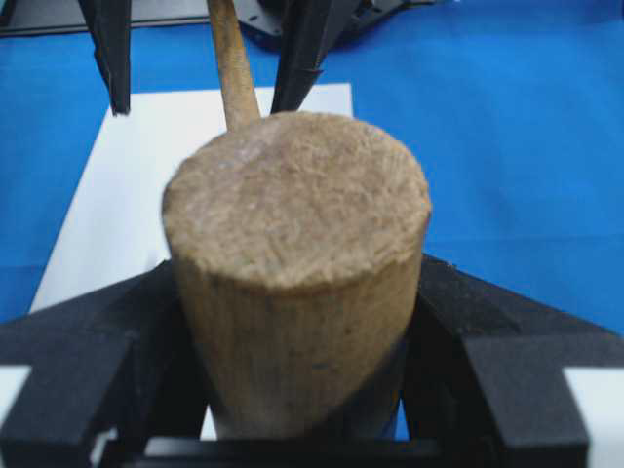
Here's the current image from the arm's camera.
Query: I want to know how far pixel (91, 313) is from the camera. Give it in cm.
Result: 10.6
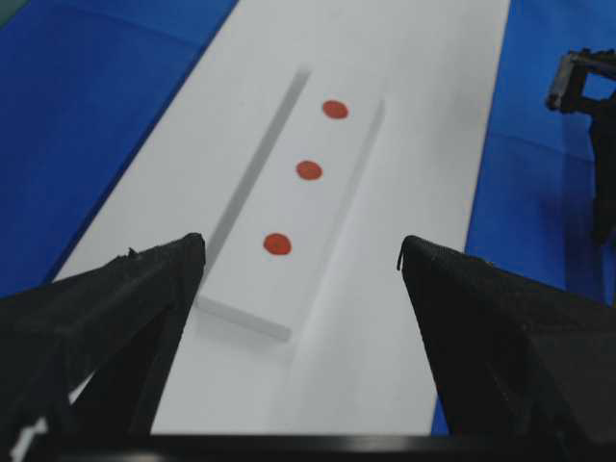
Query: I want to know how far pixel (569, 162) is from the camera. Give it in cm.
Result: 46.3
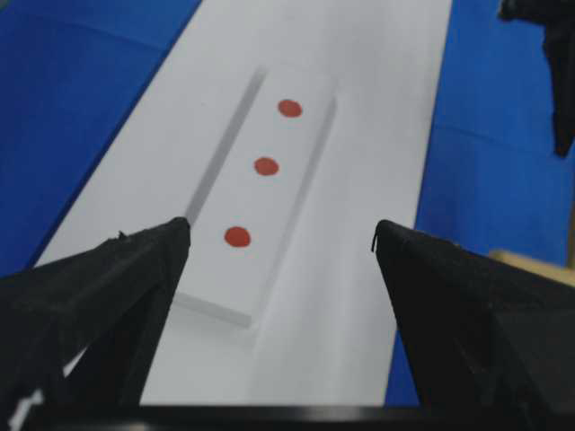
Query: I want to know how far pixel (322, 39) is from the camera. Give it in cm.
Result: 51.1
